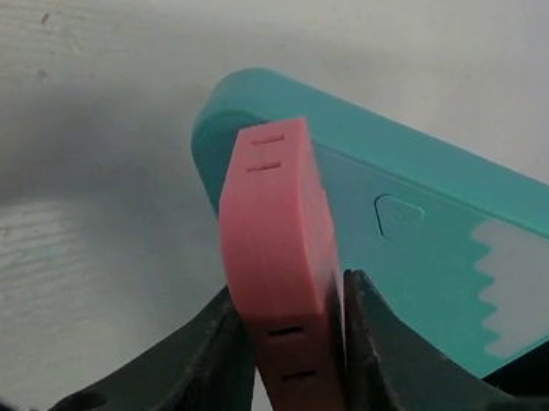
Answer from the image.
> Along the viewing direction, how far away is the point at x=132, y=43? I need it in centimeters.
21.8cm
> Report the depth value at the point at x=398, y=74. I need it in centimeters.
34.3cm
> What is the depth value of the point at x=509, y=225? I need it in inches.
6.0in
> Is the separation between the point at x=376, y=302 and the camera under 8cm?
nope
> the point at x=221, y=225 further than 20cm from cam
nope
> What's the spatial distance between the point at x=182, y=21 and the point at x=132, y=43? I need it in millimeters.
24mm
